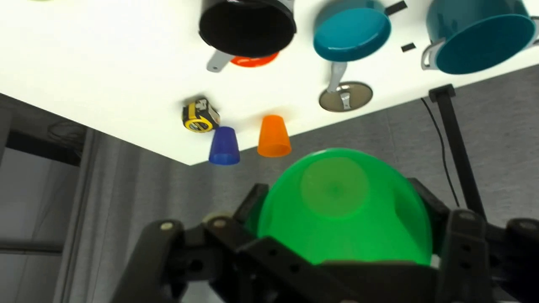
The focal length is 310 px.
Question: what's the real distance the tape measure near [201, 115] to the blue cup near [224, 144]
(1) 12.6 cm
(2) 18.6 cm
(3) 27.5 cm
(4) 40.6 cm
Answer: 1

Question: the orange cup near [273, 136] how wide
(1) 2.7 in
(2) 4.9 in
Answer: 1

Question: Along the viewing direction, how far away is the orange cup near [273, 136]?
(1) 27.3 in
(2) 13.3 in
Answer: 1

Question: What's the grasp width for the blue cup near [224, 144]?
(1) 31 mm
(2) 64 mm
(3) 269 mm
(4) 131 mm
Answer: 2

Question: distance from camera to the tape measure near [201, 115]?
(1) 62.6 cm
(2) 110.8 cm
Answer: 1

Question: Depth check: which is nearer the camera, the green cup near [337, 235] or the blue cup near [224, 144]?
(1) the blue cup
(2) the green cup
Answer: 2

